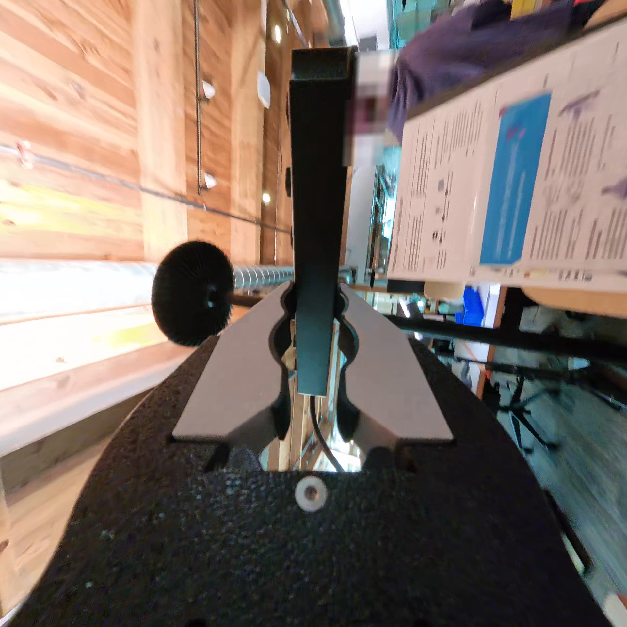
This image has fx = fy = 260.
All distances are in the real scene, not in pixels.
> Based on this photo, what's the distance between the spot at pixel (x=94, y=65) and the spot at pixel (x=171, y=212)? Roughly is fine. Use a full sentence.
The distance from the spot at pixel (x=94, y=65) to the spot at pixel (x=171, y=212) is 1.0 meters.
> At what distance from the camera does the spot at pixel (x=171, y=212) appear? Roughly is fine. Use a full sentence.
The camera is separated from the spot at pixel (x=171, y=212) by 2.3 meters.
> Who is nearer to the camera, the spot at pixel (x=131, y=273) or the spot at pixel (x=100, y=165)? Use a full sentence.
When the spot at pixel (x=131, y=273) and the spot at pixel (x=100, y=165) are compared by distance to the camera, the closer is the spot at pixel (x=131, y=273).
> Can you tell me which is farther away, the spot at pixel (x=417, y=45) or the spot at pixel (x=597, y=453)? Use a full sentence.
Ranking the spot at pixel (x=417, y=45) and the spot at pixel (x=597, y=453) by depth, the farther comes out as the spot at pixel (x=597, y=453).
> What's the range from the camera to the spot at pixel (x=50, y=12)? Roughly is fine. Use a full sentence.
Judging by eye, the spot at pixel (x=50, y=12) is 1.6 meters from the camera.
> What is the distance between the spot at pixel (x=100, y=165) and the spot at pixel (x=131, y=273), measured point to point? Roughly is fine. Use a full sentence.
The distance separating the spot at pixel (x=100, y=165) and the spot at pixel (x=131, y=273) is roughly 1.1 meters.
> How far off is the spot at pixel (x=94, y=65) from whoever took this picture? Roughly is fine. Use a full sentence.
The spot at pixel (x=94, y=65) lies at roughly 1.9 meters from the camera.
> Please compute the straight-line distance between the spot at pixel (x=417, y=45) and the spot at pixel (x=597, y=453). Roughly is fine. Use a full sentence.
The Euclidean distance from the spot at pixel (x=417, y=45) to the spot at pixel (x=597, y=453) measures 2.3 meters.
